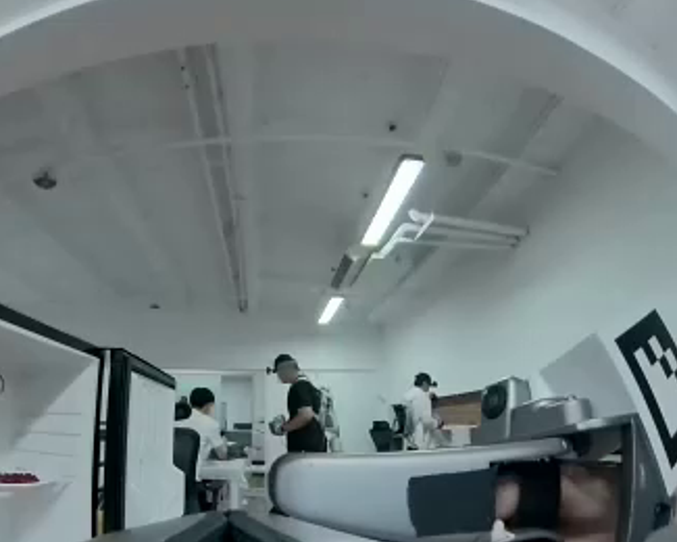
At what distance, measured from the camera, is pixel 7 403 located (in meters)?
0.33

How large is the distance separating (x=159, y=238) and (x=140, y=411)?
11.036ft

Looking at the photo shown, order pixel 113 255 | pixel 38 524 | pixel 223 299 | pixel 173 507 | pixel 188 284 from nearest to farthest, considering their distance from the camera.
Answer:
1. pixel 38 524
2. pixel 173 507
3. pixel 113 255
4. pixel 188 284
5. pixel 223 299

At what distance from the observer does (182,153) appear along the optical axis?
8.292ft

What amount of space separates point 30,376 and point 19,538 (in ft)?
1.11

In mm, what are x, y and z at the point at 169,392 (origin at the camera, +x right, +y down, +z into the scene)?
(-443, 319, 715)

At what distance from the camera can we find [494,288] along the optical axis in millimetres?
3844

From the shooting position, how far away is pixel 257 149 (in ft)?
8.92

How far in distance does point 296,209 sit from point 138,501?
3.29 m

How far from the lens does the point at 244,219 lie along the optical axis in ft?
11.17

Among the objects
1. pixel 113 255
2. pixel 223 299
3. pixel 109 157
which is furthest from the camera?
pixel 223 299

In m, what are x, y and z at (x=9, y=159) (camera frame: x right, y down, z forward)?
(-2.675, -1.261, 1.839)

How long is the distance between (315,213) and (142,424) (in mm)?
3235

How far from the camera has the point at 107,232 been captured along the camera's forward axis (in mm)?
2998

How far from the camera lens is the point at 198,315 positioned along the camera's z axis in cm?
479.6

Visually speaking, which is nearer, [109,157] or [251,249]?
[109,157]

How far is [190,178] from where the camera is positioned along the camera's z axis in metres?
2.77

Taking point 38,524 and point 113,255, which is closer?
point 38,524

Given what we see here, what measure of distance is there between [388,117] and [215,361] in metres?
3.97

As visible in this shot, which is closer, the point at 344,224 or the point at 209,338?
the point at 344,224

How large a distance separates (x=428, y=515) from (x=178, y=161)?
305.0cm

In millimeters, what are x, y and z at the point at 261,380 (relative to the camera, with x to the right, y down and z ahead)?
(-1157, 1709, 4685)

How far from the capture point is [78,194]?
8.069ft
